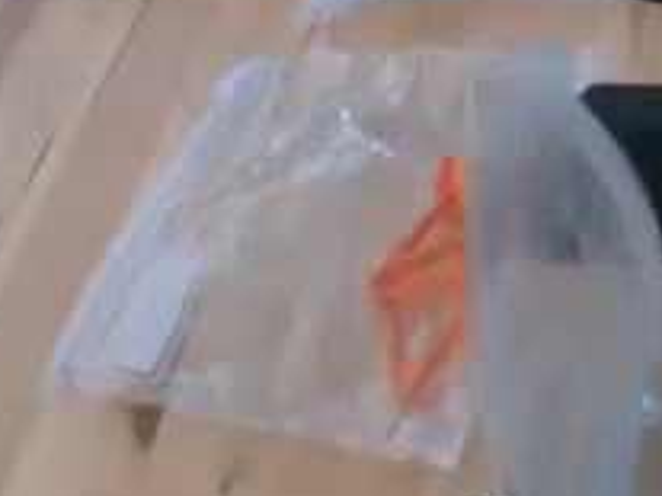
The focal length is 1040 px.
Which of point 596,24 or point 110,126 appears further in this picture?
point 110,126

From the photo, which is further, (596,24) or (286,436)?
(596,24)

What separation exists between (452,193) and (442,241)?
0.063 feet

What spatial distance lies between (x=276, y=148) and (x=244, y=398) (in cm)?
10.9

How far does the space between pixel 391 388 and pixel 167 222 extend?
4.74 inches

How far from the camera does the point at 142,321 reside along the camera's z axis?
13.55 inches

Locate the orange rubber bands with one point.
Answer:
[420,280]

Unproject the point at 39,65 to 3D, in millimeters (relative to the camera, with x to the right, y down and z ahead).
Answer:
(-127, -78, 482)

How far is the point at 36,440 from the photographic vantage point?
1.074 ft

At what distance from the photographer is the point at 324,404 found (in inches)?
11.73

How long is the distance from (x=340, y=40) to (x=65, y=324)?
6.06 inches

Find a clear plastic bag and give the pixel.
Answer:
(570, 280)

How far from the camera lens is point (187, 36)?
0.46 meters

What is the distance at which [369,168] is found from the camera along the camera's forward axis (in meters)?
0.36

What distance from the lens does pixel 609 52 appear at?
365 mm

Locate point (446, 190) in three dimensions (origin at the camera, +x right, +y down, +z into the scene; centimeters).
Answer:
(3.7, -1.8, 33.5)

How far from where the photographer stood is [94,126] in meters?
0.44

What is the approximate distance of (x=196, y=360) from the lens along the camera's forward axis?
326 mm
